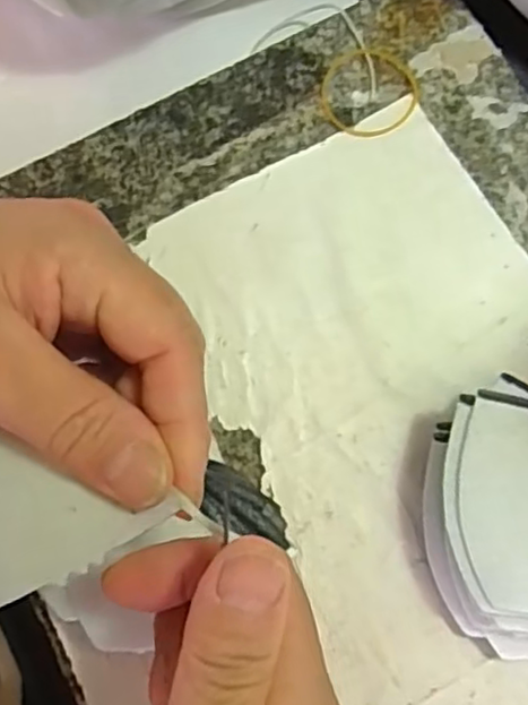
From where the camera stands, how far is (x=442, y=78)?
333 mm

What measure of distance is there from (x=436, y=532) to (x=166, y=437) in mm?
136

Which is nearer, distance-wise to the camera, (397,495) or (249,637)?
(249,637)

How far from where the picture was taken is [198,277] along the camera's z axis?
0.315m

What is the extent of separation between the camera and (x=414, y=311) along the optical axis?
317 mm

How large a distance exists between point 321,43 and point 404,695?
0.282 meters

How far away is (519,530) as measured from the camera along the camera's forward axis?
0.263 metres

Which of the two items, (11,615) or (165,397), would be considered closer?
(165,397)

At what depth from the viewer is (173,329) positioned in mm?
195

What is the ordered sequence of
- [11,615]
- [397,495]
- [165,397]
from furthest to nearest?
1. [11,615]
2. [397,495]
3. [165,397]

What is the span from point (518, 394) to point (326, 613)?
0.114m

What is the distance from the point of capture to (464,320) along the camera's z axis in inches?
12.43

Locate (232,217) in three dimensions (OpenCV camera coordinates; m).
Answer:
(-0.014, -0.061, 0.322)

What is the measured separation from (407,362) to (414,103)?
12.3cm

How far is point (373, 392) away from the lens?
311mm

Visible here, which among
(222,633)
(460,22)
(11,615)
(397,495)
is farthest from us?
(11,615)

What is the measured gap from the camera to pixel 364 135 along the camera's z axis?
32.9cm

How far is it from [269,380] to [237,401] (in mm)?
16

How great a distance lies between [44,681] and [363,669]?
19.5 cm

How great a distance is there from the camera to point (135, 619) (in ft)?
0.856

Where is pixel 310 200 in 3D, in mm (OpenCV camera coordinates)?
(21, -70, 323)

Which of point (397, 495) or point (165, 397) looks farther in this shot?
point (397, 495)

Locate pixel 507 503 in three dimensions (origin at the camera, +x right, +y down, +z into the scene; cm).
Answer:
(8.6, 5.2, 26.5)
